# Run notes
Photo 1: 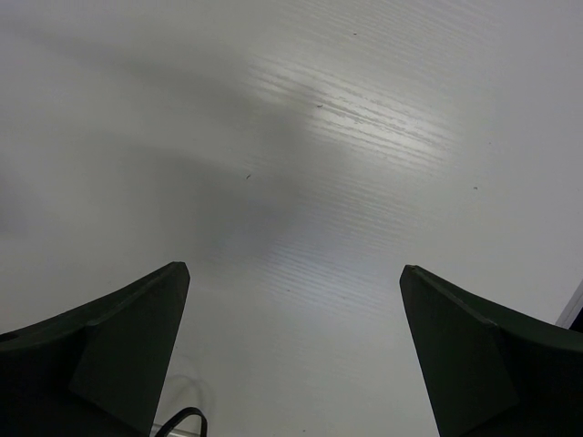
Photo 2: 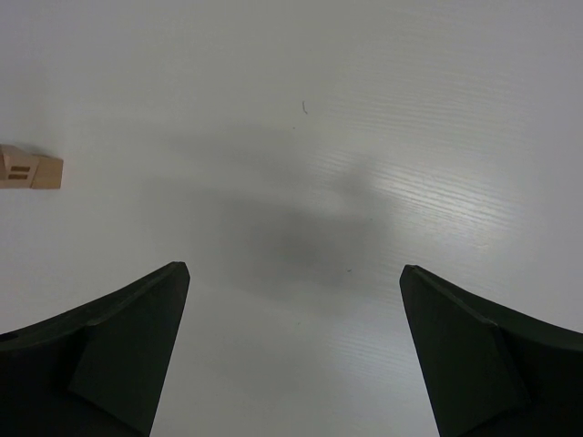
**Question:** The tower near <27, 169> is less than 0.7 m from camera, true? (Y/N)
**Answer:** Y.

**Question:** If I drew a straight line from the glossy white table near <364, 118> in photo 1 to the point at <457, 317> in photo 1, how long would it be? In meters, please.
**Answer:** 0.168

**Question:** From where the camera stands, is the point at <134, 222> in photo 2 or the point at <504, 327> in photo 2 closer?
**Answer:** point at <504, 327> in photo 2

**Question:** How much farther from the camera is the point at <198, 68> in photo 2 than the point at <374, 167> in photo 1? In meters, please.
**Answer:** 0.072

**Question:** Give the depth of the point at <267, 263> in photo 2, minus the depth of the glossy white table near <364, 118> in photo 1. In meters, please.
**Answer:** 0.088

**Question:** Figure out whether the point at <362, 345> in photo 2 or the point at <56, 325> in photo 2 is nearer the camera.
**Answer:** point at <56, 325> in photo 2

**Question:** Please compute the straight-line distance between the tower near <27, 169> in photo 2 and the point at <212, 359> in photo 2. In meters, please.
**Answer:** 0.241

